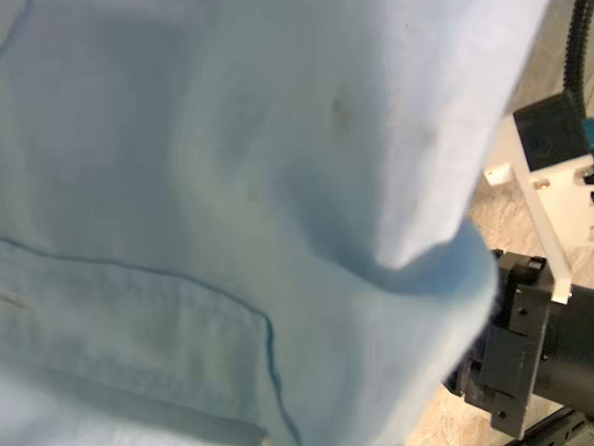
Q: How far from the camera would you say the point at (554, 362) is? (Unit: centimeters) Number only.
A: 17.0
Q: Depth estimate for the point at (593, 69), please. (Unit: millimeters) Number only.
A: 331
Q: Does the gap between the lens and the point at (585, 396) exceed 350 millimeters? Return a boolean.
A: false
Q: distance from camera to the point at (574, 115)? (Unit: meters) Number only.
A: 0.173
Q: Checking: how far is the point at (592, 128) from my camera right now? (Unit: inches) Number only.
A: 6.8
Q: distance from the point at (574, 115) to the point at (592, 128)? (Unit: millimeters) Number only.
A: 11
